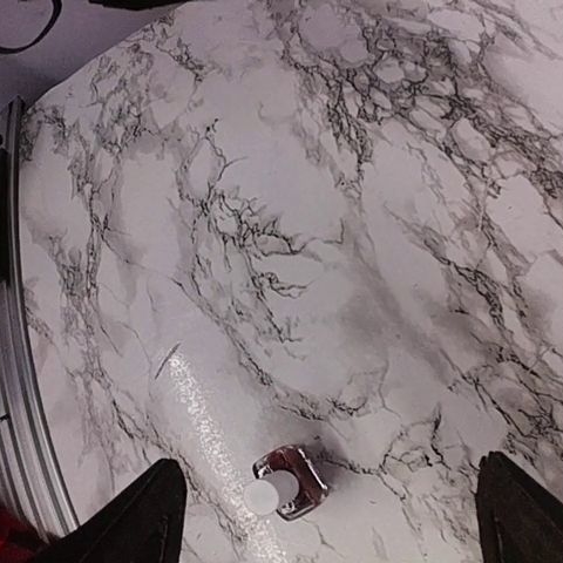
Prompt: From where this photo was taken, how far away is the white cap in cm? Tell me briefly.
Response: It's roughly 15.0 cm from the lens.

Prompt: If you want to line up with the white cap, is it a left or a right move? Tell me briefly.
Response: Should be left.

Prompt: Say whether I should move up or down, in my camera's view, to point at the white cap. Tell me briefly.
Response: Nudge it down.

